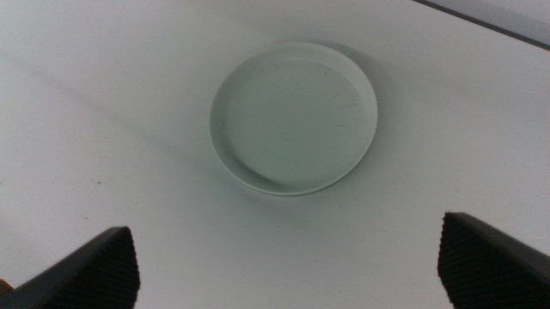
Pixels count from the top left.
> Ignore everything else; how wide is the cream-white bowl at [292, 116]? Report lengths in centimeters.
18.8
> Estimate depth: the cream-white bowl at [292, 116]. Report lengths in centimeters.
44.3
